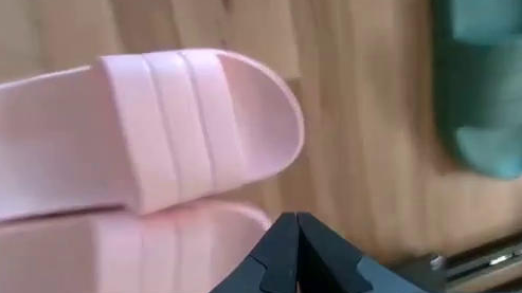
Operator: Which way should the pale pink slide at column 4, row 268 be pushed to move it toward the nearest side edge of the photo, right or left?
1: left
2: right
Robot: 1
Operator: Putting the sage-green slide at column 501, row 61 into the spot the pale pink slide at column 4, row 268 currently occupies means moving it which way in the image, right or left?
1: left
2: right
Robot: 1
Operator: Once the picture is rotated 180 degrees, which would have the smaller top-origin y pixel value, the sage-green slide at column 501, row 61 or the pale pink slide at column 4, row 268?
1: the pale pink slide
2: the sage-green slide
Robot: 1
